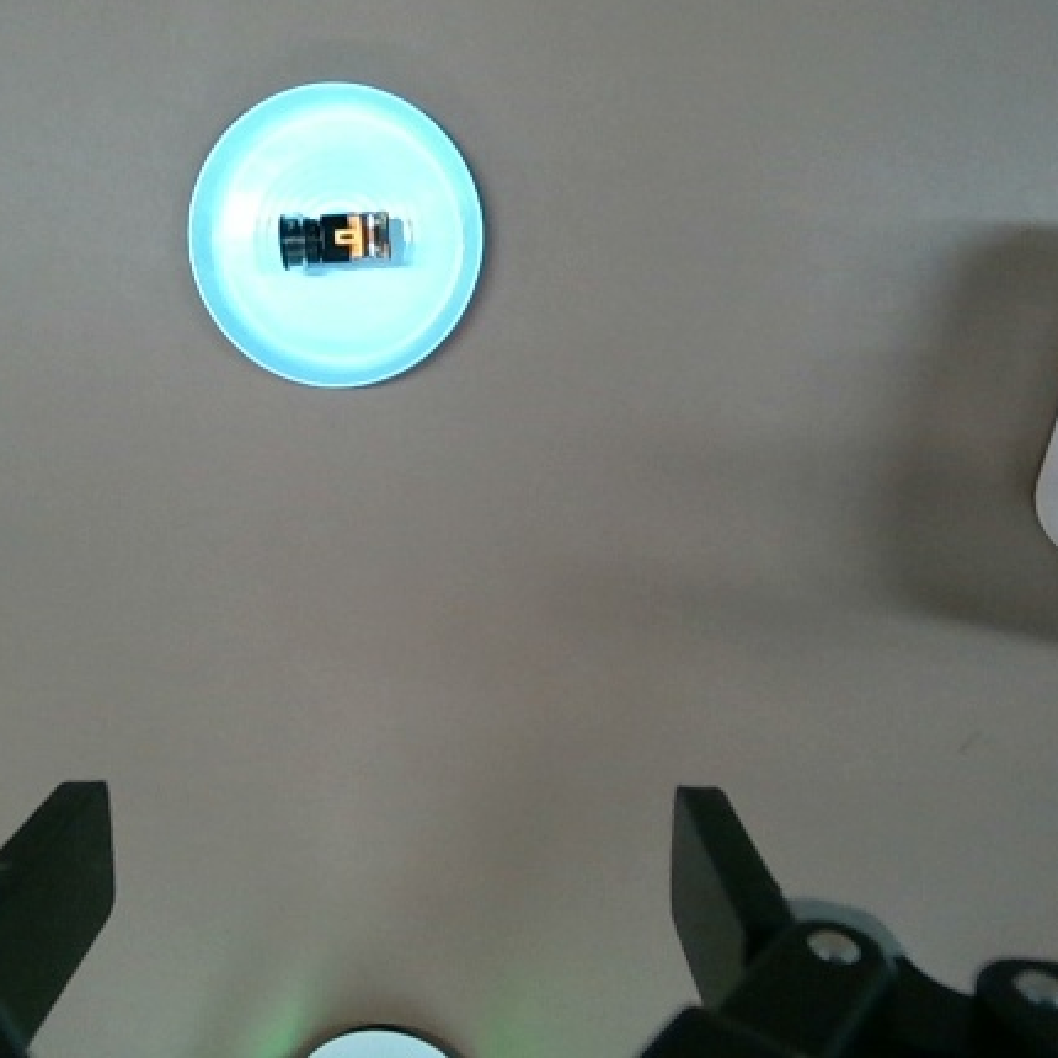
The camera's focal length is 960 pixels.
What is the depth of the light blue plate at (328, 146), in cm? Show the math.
Physical span: about 18.4 cm
Edge pixels: (335, 84), (335, 385)
Span in the image = 385 - 84 = 301 px
Distance from the camera = focal length * physical span / span in the image = 960 * 18.4 / 301 = 58.7 cm
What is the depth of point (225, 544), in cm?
64.9
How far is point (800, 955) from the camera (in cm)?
10.4
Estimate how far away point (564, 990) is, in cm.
69.4
